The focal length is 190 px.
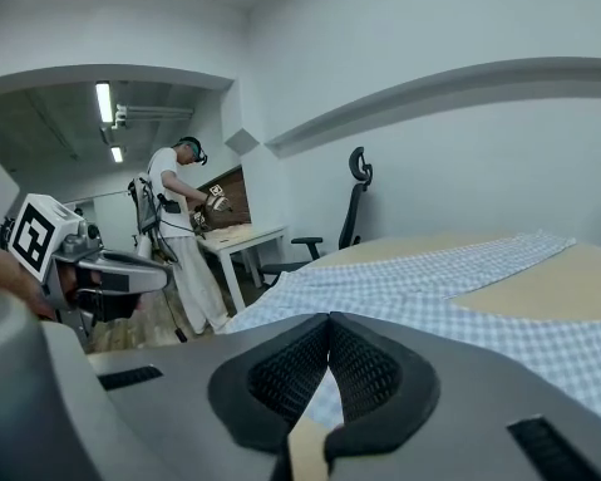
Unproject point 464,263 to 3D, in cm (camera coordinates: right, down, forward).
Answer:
(41.8, 7.0, 38.4)

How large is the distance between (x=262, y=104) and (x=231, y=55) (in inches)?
24.97

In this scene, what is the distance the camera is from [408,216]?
3.328ft

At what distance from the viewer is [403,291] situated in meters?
0.356

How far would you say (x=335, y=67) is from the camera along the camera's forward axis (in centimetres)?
90.0

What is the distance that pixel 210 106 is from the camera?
2.338 metres

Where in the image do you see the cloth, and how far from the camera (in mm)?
[461,276], 337 mm

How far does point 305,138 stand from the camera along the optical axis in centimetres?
138.9

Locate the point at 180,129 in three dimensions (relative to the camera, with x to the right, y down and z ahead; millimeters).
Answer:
(-2685, -2281, 3460)

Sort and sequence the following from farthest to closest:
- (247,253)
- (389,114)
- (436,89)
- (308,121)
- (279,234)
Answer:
(247,253) > (279,234) > (308,121) > (389,114) > (436,89)

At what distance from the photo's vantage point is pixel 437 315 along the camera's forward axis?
262 millimetres

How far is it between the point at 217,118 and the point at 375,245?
2.682 metres

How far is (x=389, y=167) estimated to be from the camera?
39.82 inches

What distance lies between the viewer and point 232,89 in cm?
142.9

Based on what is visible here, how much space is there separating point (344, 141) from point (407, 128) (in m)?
0.436

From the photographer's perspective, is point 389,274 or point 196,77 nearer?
point 389,274

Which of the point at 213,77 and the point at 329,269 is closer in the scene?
the point at 329,269

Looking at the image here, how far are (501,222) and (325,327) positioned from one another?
1.140 meters
